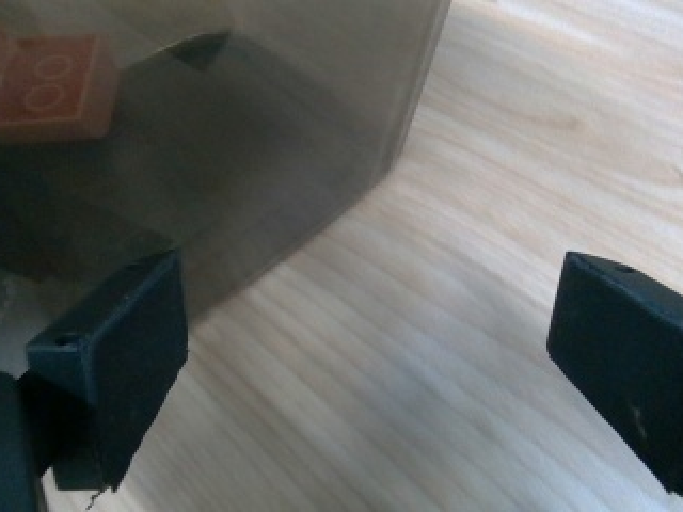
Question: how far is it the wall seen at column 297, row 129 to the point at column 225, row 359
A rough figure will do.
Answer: Approximately 7cm

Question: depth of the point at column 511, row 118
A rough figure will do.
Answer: Approximately 19cm

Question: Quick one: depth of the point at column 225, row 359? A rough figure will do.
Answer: Approximately 13cm

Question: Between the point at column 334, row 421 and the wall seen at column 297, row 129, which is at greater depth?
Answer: The point at column 334, row 421

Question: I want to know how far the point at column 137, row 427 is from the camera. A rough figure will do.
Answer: Approximately 7cm

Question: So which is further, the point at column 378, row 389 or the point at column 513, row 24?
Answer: The point at column 513, row 24

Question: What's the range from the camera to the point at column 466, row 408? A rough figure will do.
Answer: Approximately 13cm

